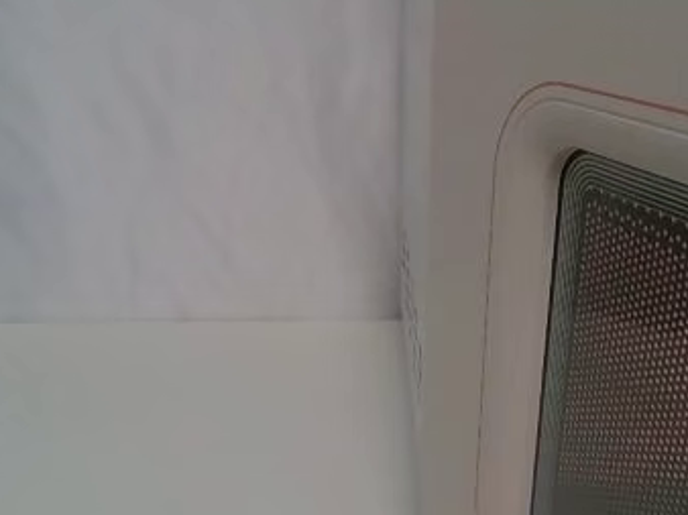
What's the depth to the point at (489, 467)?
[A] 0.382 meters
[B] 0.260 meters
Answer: [B]
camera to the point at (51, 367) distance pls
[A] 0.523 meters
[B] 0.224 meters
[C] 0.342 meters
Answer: [A]
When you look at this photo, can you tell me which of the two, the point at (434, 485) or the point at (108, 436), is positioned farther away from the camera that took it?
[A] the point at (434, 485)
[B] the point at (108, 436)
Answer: [B]
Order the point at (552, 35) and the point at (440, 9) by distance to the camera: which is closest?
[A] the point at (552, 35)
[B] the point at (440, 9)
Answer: [A]
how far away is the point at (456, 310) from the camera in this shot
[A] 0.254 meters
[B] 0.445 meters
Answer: [A]
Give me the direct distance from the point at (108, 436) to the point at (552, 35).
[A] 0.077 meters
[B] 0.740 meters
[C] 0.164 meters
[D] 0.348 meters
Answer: [D]
